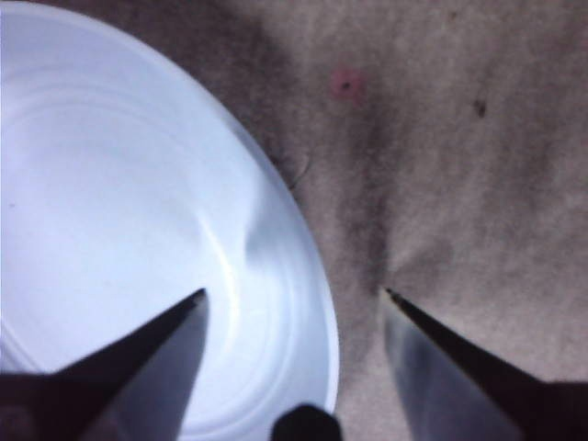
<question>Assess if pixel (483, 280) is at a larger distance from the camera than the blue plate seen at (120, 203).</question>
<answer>no</answer>
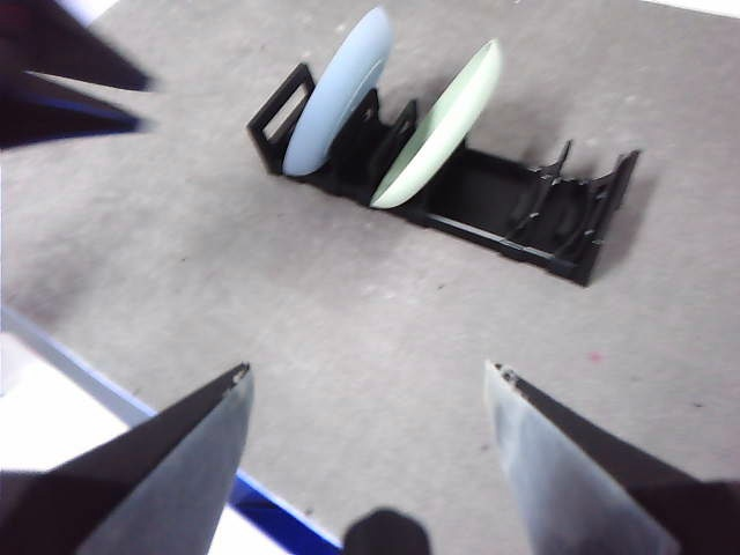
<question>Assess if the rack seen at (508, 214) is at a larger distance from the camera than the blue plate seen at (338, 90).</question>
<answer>yes</answer>
